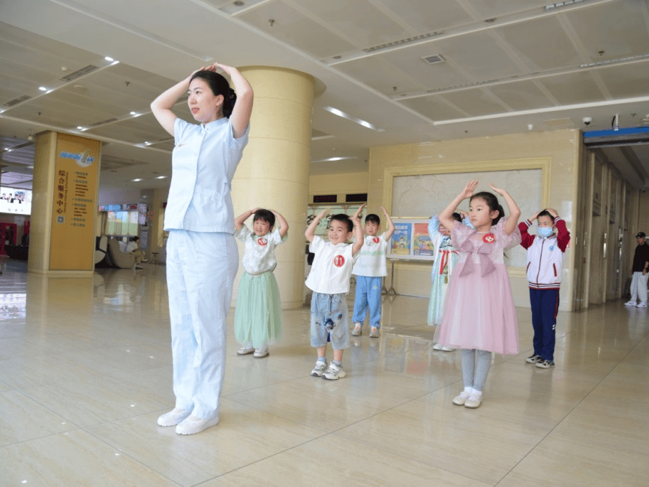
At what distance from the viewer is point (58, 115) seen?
1173 centimetres

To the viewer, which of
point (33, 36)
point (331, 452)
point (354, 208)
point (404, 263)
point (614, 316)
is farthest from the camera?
point (354, 208)

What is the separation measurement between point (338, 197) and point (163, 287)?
9306 mm

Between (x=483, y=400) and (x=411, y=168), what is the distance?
998cm

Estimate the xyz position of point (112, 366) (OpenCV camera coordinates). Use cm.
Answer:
(-153, 89, 364)

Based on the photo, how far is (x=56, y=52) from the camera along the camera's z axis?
7.98 meters

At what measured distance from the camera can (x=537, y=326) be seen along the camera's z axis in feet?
14.8

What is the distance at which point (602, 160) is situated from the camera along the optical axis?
12.2m

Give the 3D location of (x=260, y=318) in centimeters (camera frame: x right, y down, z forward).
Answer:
(-53, 63, 416)

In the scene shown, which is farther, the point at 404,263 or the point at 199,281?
the point at 404,263

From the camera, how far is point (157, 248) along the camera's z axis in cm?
2426

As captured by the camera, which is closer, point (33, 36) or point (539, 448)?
point (539, 448)

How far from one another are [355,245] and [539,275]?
6.47ft

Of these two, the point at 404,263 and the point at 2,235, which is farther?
the point at 2,235

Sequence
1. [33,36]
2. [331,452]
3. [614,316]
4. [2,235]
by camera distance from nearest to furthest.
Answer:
[331,452], [33,36], [614,316], [2,235]

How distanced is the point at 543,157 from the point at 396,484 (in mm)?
10258

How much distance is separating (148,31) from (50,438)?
6.02 metres

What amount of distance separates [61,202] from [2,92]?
359 centimetres

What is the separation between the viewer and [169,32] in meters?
6.78

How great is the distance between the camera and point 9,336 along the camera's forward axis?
14.7ft

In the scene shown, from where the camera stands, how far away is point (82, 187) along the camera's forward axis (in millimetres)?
13621

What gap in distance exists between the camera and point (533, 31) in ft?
20.6

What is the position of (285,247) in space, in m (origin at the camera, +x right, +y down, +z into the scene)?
(-0.60, 0.06, 7.74)
